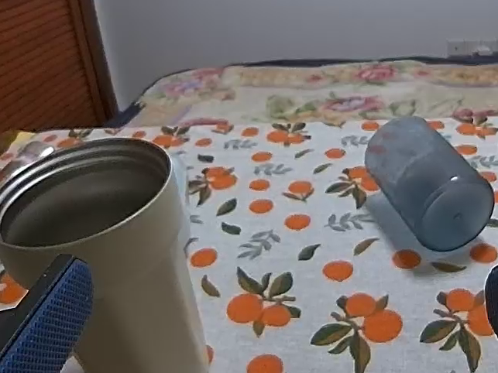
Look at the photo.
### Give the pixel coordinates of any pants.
not in the image

